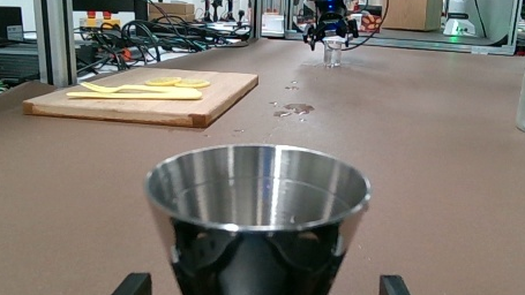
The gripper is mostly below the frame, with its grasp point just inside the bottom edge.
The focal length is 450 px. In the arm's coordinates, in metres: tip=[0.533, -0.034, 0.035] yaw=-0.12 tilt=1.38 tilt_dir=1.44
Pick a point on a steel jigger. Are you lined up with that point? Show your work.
Steel jigger: at (256, 258)
Where the gripper would land, going straight down: below the picture
Offset right in the picture ~ 0.002 m
Offset up in the picture ~ -0.072 m, after correcting for the viewing angle (in raw pixels, the point is above the landing spot)
Picture right, in the arm's axes = (cos(yaw), sin(yaw)) = (cos(-0.12), sin(-0.12)) = (0.993, -0.120)
Picture up, in the arm's axes = (-sin(yaw), cos(yaw)) = (0.120, 0.993)
Move = offset right * picture right + offset up * picture up = 0.002 * (0.993, -0.120) + (-0.072) * (0.120, 0.993) = (-0.007, -0.072) m
Target = tip + move = (0.533, -0.034) + (-0.007, -0.072) = (0.526, -0.106) m
Length of the move = sqrt((-0.007)**2 + (-0.072)**2) = 0.072 m
Lined up (within 0.02 m)? 0.072 >= 0.02, so no
